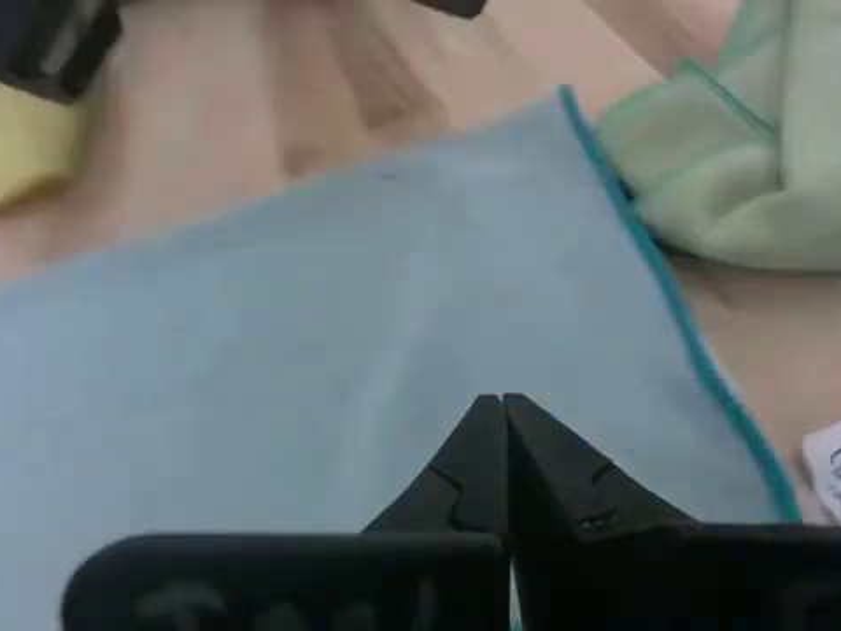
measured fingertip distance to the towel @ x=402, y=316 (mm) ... 104
